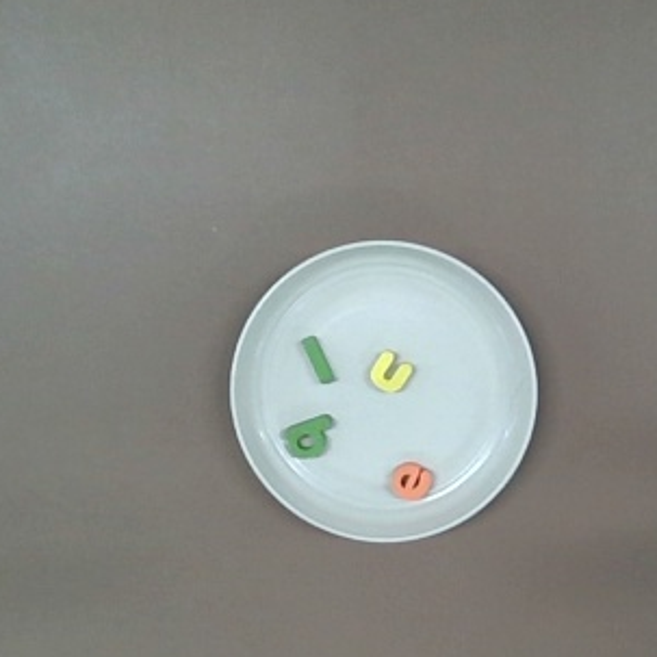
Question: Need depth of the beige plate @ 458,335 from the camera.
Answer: 55.5 cm

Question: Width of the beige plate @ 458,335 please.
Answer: 20.0 cm

